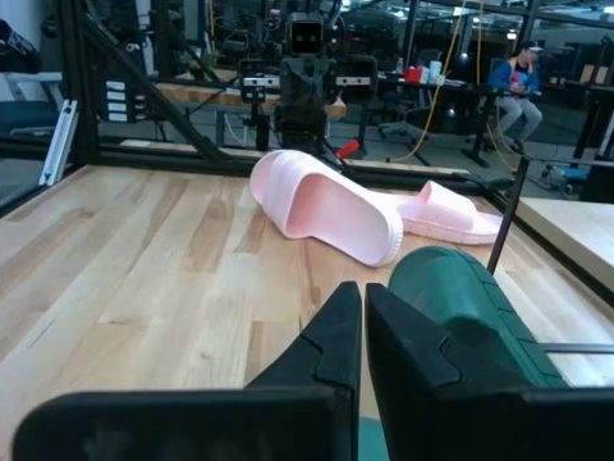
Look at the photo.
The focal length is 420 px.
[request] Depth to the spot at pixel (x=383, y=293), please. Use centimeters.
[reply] 10 centimeters
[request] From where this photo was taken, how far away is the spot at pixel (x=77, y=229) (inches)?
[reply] 20 inches
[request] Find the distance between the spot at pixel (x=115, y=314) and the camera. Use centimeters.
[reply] 38 centimeters
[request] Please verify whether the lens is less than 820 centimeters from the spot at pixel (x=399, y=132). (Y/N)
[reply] Y
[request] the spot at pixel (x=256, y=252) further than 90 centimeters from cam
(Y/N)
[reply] N
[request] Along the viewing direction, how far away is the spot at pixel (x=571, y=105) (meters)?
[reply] 4.21 meters
